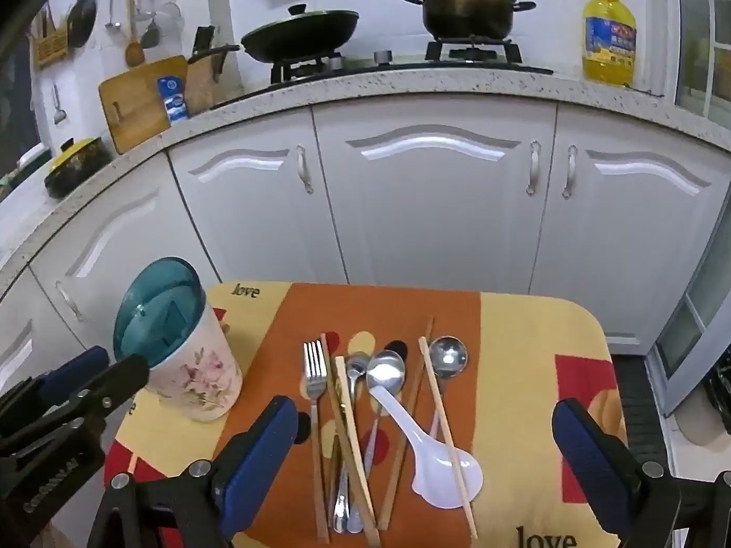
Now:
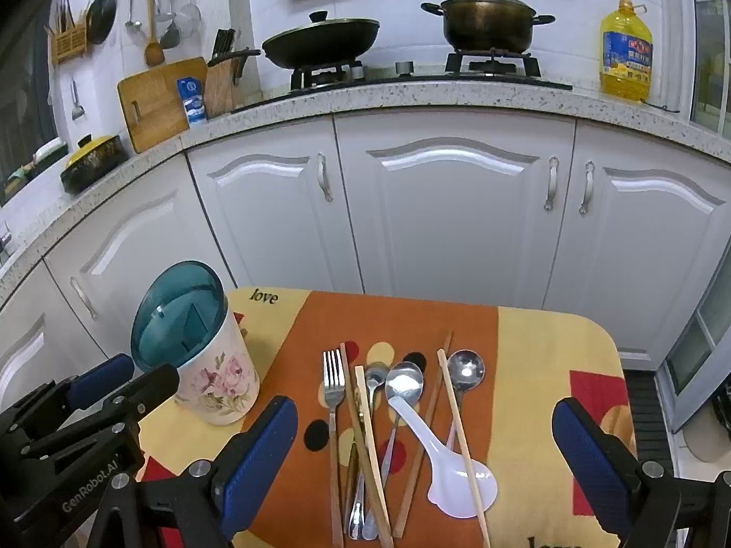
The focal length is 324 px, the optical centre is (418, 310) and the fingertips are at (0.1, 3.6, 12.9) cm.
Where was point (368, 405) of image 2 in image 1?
[349, 395]
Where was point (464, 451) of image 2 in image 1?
[448, 439]
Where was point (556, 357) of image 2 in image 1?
[541, 342]
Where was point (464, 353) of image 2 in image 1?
[446, 340]
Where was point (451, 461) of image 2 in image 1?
[435, 450]
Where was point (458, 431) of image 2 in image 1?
[441, 419]
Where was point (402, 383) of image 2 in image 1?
[383, 372]
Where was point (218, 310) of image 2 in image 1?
[196, 305]
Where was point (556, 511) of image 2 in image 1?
[544, 498]
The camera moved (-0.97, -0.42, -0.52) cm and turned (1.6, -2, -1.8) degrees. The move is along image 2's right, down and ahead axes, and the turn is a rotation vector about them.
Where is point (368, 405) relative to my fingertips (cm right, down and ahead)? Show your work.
Match in image 1: (349, 395)
Lens distortion: small
With the camera's turn undone = (349, 395) rotated by (-1.6, 2, 1.8) degrees = (357, 402)
Parallax in x = 357 - 368 = -11 px
Pixels from centre = 357 - 418 = -61 px
Depth = (focal length · move right - pixels from centre · move ahead) / parallax = (324 · (-0.97) - (-61) · (-0.52)) / (-11) = (-314.28 - 31.72) / (-11) = -346 / (-11) = 31.5 cm
Right of the camera ≈ -5.1 cm
Down from the camera ≈ 9.6 cm
From the fingertips = (right, down, depth) - fingertips = (-5.1, 9.6, 31.5) - (0.1, 3.6, 12.9) = (-5.2, 6.0, 18.6) cm
Between the fingers? no
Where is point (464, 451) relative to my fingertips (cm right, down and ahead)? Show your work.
Match in image 1: (448, 439)
Lens distortion: small
With the camera's turn undone = (448, 439) rotated by (-1.6, 2, 1.8) degrees = (456, 451)
Parallax in x = 456 - 464 = -8 px, too small to triangulate
Estimated depth ≈ 26.0 cm
Right of the camera ≈ 4.0 cm
Down from the camera ≈ 12.2 cm
From the fingertips = (right, down, depth) - fingertips = (4.0, 12.2, 26.0) - (0.1, 3.6, 12.9) = (3.9, 8.6, 13.1) cm
Between the fingers? no
